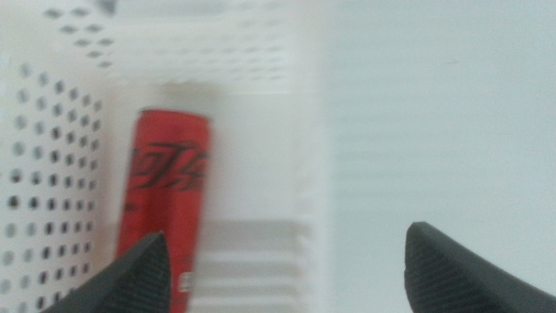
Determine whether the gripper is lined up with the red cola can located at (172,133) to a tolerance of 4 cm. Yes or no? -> No
